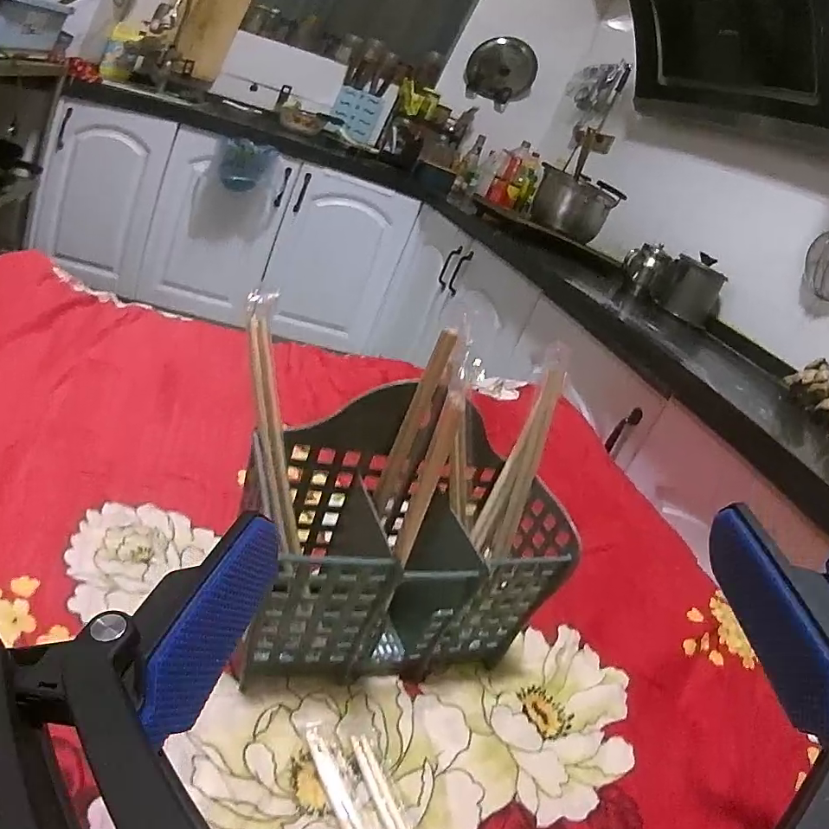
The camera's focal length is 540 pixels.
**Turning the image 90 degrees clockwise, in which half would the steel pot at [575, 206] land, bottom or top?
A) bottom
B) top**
A

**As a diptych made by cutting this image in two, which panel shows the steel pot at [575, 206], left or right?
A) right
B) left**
A

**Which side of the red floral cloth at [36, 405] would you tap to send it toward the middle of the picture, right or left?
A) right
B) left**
B

